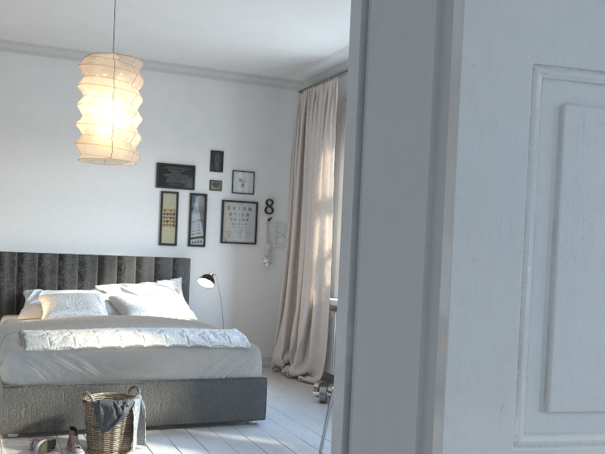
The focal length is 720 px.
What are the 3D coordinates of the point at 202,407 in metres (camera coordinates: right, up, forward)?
(-0.64, -1.15, 4.52)

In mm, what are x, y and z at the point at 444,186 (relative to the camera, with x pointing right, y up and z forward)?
(226, 65, 1170)

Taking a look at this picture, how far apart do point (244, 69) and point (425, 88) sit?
5.71 m

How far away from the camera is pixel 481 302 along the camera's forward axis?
1.12 m

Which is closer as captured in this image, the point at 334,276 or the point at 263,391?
the point at 263,391

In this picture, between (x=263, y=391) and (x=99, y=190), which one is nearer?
(x=263, y=391)

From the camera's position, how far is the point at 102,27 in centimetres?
558

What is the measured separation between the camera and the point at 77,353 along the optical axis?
4210mm

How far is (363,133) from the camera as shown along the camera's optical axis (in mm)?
1421

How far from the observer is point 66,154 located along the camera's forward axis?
6.29m

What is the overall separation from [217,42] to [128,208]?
172cm

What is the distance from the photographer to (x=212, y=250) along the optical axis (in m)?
6.84

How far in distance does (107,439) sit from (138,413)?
0.70 ft

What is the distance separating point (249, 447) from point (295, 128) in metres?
3.53

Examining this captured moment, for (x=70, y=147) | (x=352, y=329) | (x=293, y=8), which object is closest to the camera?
(x=352, y=329)

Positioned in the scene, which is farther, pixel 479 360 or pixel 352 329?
pixel 352 329

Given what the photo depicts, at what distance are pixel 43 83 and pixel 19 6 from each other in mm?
1154

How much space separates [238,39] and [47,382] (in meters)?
3.07

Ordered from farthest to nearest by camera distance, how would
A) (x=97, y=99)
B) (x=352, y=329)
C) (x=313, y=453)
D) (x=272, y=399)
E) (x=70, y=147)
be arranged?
(x=70, y=147) > (x=272, y=399) > (x=313, y=453) > (x=97, y=99) > (x=352, y=329)

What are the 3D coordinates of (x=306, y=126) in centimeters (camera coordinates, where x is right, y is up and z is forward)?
(3, 92, 666)

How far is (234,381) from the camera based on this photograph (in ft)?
15.1

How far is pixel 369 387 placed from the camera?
1317 millimetres

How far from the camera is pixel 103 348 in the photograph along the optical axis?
430cm
